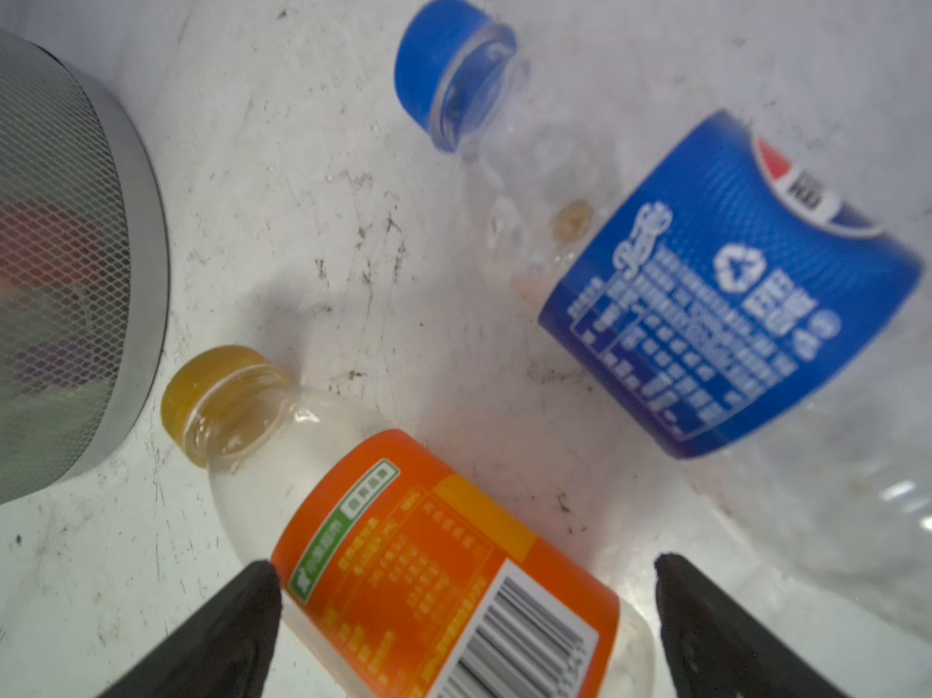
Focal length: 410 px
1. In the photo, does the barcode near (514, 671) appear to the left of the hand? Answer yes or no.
No.
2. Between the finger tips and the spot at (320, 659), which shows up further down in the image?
The spot at (320, 659).
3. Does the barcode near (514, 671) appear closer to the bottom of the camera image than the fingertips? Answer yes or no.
Yes.
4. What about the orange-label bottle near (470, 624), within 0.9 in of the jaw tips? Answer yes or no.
Yes.
